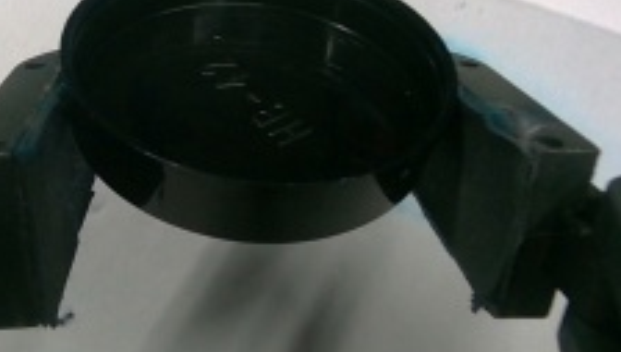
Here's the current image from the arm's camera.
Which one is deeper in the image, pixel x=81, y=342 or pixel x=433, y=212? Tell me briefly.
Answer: Looks like pixel x=81, y=342.
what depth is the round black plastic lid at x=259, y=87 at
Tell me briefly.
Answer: About 9 cm.
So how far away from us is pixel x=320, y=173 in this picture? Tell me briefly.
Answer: Roughly 8 cm from the viewpoint.
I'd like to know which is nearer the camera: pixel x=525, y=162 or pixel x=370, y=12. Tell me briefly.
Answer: Pixel x=525, y=162.
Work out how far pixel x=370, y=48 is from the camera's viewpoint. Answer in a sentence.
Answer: I'd estimate 9 cm.
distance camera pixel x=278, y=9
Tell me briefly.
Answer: 9 cm.
